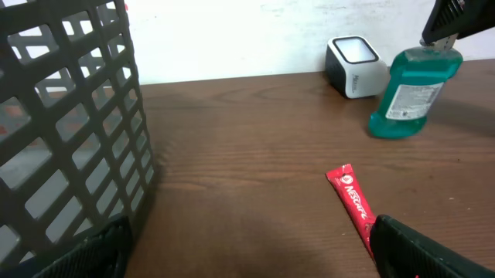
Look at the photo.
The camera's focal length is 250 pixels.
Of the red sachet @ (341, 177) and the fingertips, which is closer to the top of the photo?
The red sachet @ (341, 177).
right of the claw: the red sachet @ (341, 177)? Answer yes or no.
yes
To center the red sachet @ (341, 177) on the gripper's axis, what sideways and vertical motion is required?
11.5 cm right, 10.8 cm down.
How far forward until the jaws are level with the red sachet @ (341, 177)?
Roughly 19.0 cm.
